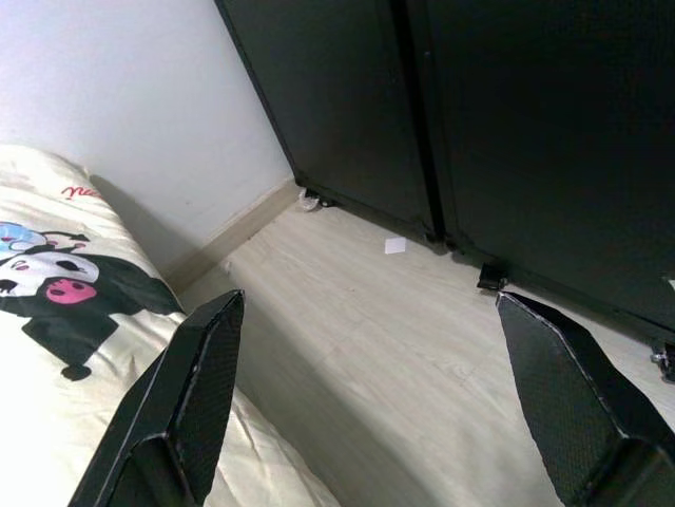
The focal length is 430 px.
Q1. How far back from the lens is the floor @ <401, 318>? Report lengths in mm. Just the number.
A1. 876

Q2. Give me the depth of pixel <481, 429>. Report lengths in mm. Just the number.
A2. 666

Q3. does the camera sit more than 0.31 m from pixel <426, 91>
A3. Yes

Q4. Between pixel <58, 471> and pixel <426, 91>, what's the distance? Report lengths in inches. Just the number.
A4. 24.0

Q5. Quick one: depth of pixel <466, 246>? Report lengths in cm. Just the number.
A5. 79.7

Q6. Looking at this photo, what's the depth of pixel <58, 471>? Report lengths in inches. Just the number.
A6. 9.9

